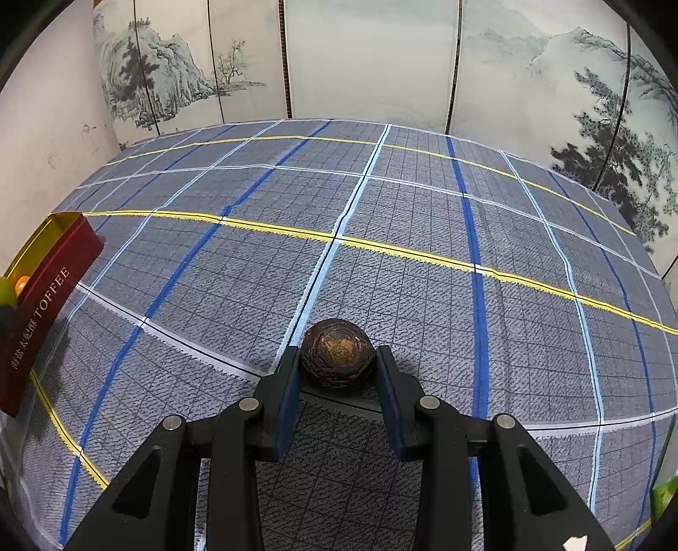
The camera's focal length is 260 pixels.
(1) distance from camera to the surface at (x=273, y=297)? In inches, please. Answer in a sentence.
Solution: The camera sees the surface at (x=273, y=297) at a depth of 6.0 in.
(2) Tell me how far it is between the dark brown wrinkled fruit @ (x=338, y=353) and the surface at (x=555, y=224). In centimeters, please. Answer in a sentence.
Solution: The 3D distance between the dark brown wrinkled fruit @ (x=338, y=353) and the surface at (x=555, y=224) comes to 28.5 cm.
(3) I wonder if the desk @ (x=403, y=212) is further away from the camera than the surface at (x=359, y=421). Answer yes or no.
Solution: Yes.
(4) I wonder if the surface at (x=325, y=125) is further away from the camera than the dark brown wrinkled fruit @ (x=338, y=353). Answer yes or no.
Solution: Yes.
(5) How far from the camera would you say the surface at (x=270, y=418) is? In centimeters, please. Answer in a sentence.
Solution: The estimated depth of the surface at (x=270, y=418) from the camera is 7.2 cm.
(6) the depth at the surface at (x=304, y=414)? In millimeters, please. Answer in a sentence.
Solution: From where the picture was taken, the surface at (x=304, y=414) is about 110 mm away.
